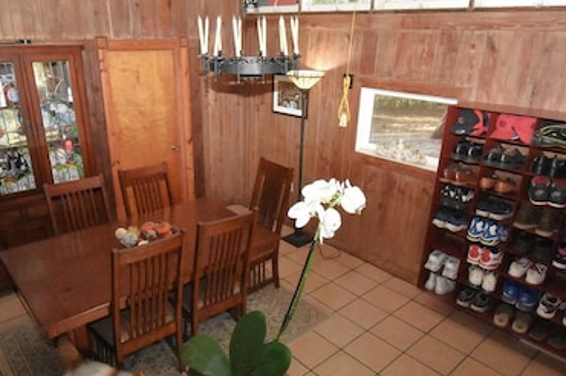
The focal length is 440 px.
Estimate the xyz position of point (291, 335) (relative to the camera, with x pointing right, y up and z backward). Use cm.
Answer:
(6, -106, -311)

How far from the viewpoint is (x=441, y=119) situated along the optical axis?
3514 mm

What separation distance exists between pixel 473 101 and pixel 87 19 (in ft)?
10.3

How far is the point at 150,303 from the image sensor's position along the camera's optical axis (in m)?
2.38

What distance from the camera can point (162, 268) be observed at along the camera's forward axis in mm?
2292

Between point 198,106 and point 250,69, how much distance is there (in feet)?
7.69

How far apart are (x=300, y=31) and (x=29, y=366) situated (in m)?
3.50

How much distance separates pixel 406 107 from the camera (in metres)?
3.69

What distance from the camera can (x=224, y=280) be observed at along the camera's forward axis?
2733mm

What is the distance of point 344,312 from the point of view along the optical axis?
3.40 metres

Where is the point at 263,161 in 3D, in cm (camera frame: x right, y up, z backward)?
(-16, 22, -357)

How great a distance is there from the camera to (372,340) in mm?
3122

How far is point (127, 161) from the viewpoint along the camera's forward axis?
4.23 metres

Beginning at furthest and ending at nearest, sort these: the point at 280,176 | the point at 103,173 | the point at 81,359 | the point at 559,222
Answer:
the point at 103,173 → the point at 280,176 → the point at 559,222 → the point at 81,359

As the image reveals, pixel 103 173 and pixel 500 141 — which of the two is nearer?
pixel 500 141

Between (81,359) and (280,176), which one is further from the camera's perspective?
(280,176)

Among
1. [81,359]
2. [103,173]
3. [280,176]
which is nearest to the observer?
[81,359]

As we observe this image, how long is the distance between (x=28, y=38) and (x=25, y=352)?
2345mm

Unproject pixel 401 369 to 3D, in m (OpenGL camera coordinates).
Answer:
(0.77, -1.19, -2.87)

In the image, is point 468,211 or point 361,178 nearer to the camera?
point 468,211

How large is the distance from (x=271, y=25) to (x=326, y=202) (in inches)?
144

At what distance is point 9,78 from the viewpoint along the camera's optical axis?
314cm

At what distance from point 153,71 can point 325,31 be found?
1.67 m
